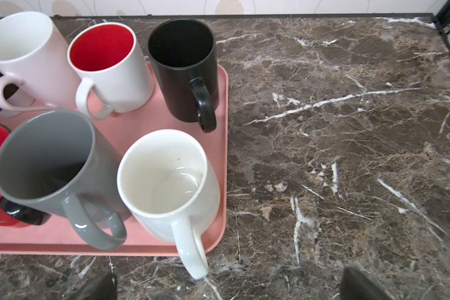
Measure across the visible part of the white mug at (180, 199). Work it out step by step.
True span ≈ 7.7 cm
Endpoints: (148, 231), (212, 168)
Span in the image = √((212 - 148)² + (231 - 168)²) = 90 px
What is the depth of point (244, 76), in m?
0.37
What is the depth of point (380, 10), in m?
0.46
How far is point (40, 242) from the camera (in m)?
0.27
